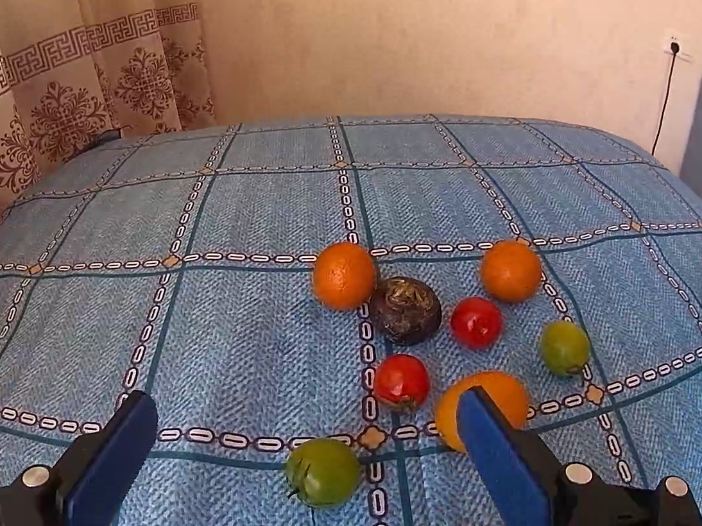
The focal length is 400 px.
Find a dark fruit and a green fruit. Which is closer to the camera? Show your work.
Dark fruit: pixel (404, 308), depth ≈ 20.1 cm
Green fruit: pixel (565, 347), depth ≈ 16.9 cm
Comparison: 16.9 < 20.1
Answer: green fruit
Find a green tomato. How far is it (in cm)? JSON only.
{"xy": [322, 472], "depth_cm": 13.7}
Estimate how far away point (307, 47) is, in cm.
93.0
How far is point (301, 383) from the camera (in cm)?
19.5
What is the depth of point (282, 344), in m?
0.214
